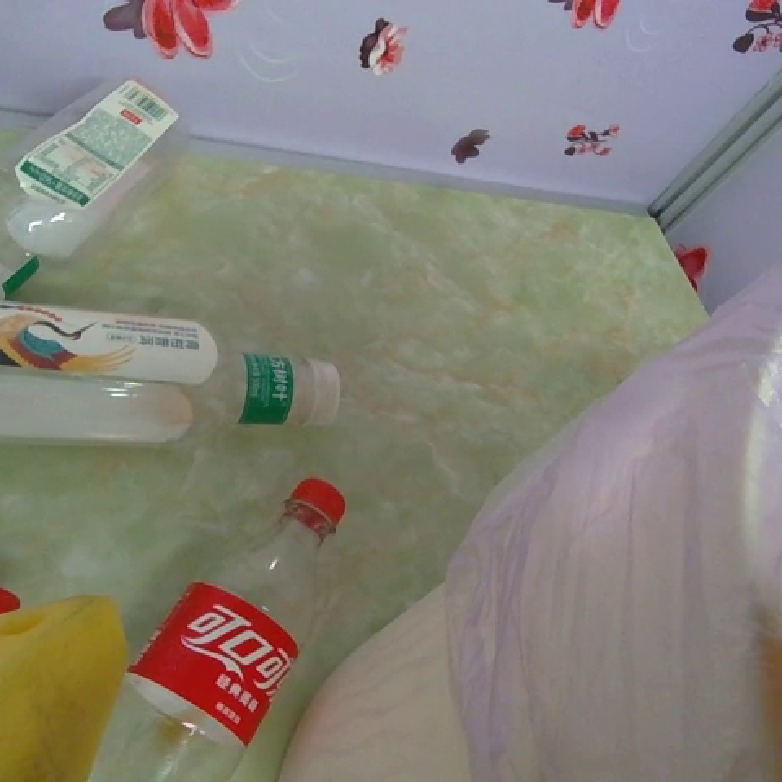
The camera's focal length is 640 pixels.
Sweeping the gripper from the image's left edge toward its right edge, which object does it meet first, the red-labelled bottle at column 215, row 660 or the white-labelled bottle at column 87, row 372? the white-labelled bottle
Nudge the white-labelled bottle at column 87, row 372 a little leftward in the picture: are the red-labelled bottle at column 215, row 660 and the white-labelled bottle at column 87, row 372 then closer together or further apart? further apart
